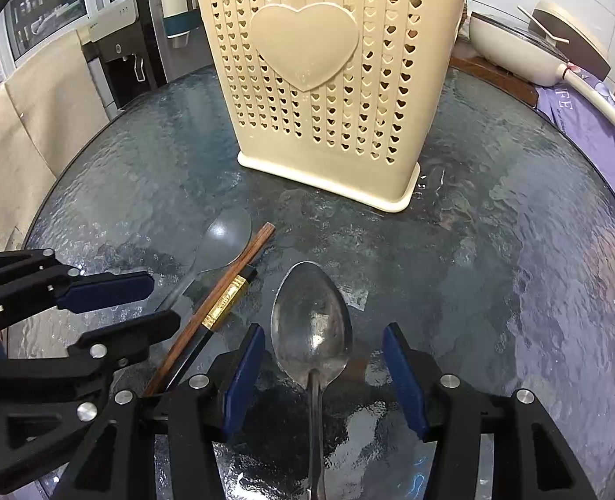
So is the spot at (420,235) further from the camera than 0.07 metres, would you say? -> yes
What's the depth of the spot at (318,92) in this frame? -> about 0.122 metres
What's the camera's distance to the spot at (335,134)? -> about 0.141 metres
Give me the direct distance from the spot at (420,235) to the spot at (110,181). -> about 0.282 metres
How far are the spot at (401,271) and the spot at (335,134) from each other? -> about 0.085 metres
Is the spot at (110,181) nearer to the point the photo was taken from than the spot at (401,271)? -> no
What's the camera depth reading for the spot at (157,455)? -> about 0.091 metres
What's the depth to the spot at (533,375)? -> about 0.100 metres
